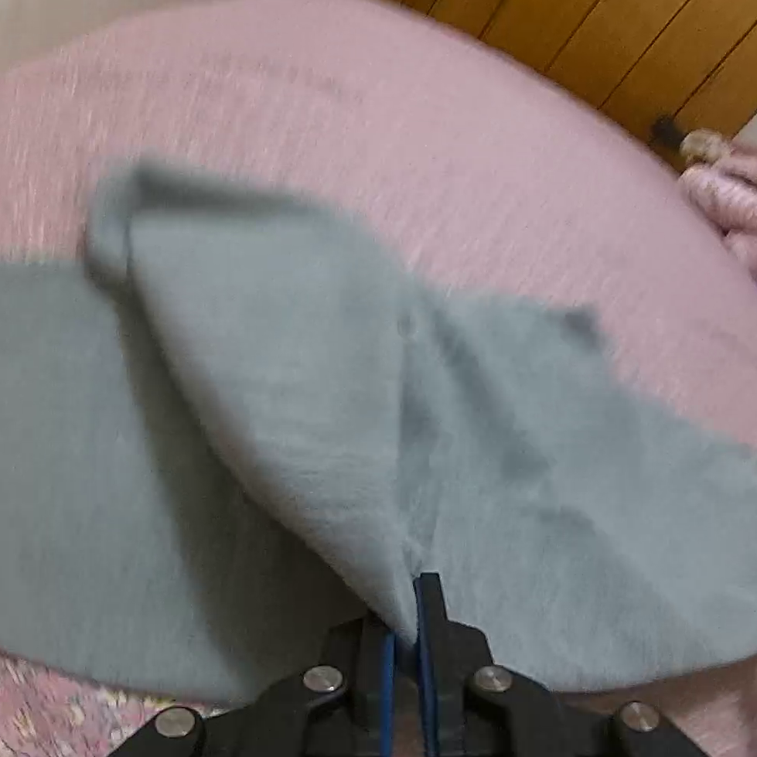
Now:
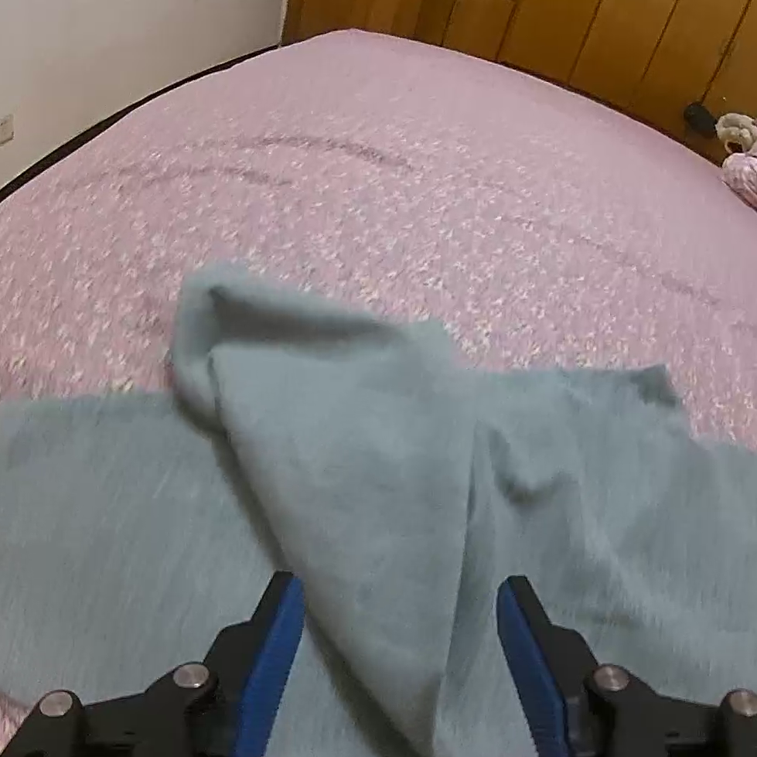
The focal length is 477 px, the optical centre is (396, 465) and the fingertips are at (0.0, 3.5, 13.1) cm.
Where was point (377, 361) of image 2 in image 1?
[305, 248]
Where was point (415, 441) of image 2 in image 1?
[341, 319]
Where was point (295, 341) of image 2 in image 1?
[219, 215]
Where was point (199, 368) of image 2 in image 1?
[114, 234]
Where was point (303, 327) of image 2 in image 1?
[228, 203]
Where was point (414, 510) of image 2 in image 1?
[337, 382]
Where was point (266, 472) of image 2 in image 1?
[177, 337]
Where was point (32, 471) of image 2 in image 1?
out of view
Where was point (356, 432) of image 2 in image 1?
[277, 305]
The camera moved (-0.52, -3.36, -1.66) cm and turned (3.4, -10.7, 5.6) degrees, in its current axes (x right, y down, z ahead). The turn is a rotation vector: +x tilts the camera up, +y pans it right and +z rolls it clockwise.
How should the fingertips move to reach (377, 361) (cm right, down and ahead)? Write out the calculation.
In image 1: (305, 248)
Lens distortion: too large to triangulate
Depth by eye ≈ 23.7 cm
Right of the camera = (x - centre x) · depth / focal length = (377 - 396) · 23.7 / 477 = -0.9 cm
Down from the camera = (y - centre y) · depth / focal length = (361 - 465) · 23.7 / 477 = -5.2 cm
Offset = (right, down, depth) - fingertips = (-0.9, -5.2, 23.7) - (0.0, 3.5, 13.1) = (-0.9, -8.7, 10.6) cm
If I closed now, would that point be between the fingertips? no
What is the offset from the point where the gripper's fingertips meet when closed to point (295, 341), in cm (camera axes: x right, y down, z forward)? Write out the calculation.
In image 1: (219, 215)
Lens distortion: too large to triangulate
Depth by eye ≈ 23.3 cm
Right of the camera ≈ -5.1 cm
Down from the camera ≈ -6.3 cm
Offset = (right, down, depth) - fingertips = (-5.1, -6.3, 23.3) - (0.0, 3.5, 13.1) = (-5.1, -9.8, 10.2) cm
If I closed now, would that point be between the fingertips? no
